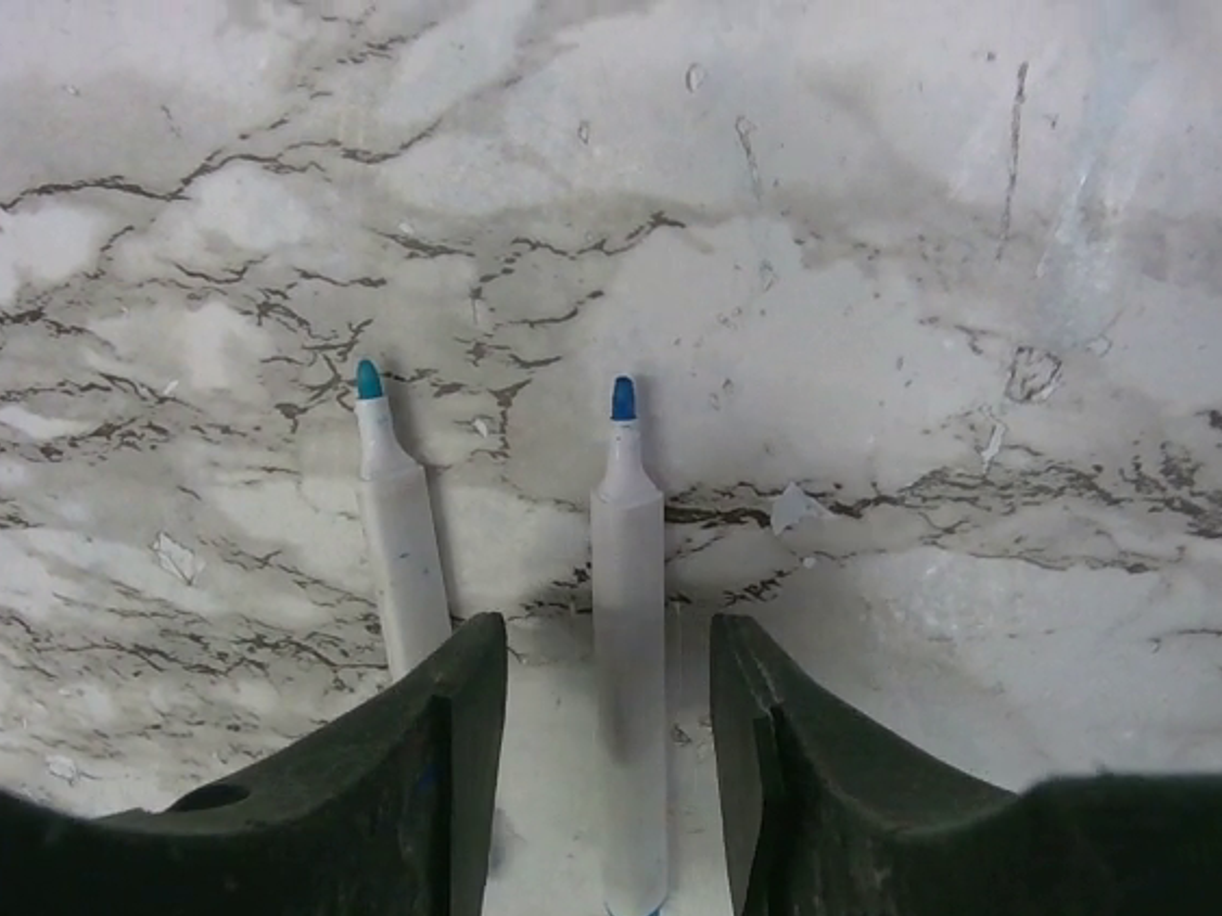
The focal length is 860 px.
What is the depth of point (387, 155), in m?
0.139
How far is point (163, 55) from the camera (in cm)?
13.9
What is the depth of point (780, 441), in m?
0.144
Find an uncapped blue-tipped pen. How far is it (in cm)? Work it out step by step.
Position in the image: (632, 673)
Opposite edges: (596, 659), (665, 657)
Size in pixels = √((665 - 596)² + (659 - 657)²) = 69 px
Real size ≈ 1.3 cm
Depth = focal length · real size / size in pixels = 860 · 1.3 / 69 = 16.2 cm
